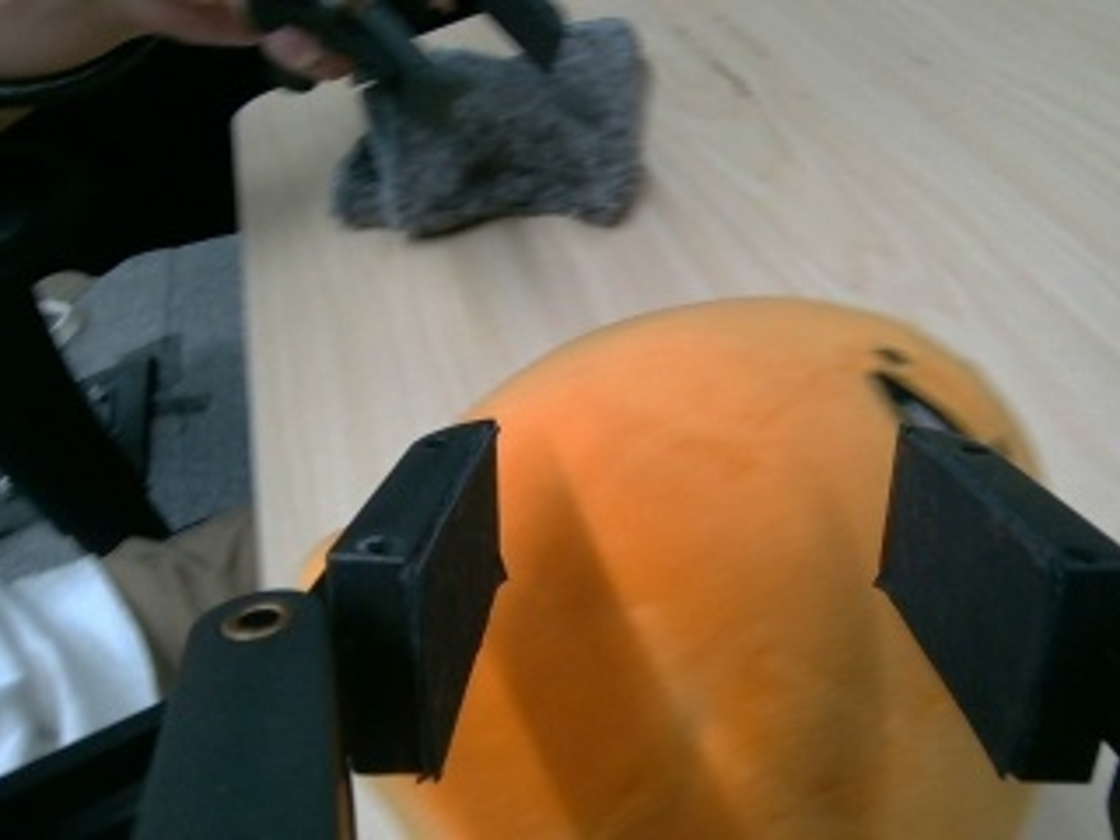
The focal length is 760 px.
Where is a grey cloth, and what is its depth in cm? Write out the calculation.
Location: (502, 134)
Edge pixels: (360, 140), (640, 117)
Apparent size = √((640 - 360)² + (140 - 117)²) = 281 px
Physical size ≈ 13.3 cm
Depth = focal length × physical size / apparent size = 760 × 13.3 / 281 = 36.0 cm
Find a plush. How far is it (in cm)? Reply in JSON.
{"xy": [701, 614], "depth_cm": 9.3}
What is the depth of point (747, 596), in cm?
9.4
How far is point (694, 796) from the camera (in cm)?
8.8
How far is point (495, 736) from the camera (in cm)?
9.4
